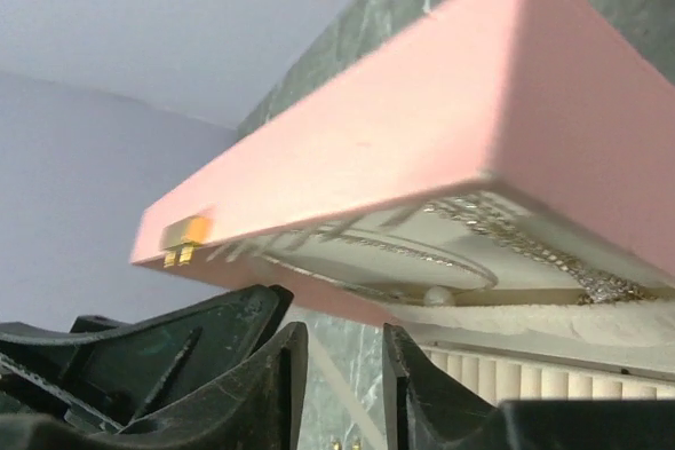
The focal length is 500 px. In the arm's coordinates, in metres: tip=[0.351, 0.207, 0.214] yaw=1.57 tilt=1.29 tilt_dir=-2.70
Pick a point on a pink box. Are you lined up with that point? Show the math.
Pink box: pixel (507, 102)
Where the gripper would land if it went straight down: (568, 343)
Offset right in the picture ~ 0.095 m (as if seen from straight overhead; perspective puts the point's pixel left of the landing spot)
Offset up in the picture ~ 0.020 m
Picture right, in the arm's axes = (cos(yaw), sin(yaw)) = (cos(1.57), sin(1.57)) = (0.001, 1.000)
Picture up, in the arm's axes = (-sin(yaw), cos(yaw)) = (-1.000, 0.001)
Move = offset right * picture right + offset up * picture up = 0.095 * (0.001, 1.000) + 0.020 * (-1.000, 0.001) = (-0.020, 0.095) m
Goal = tip + move = (0.351, 0.207) + (-0.020, 0.095) = (0.331, 0.302) m
Distance to move = sqrt((-0.020)**2 + 0.095**2) = 0.097 m
Lined up (within 0.02 m)? 0.097 >= 0.02, so no
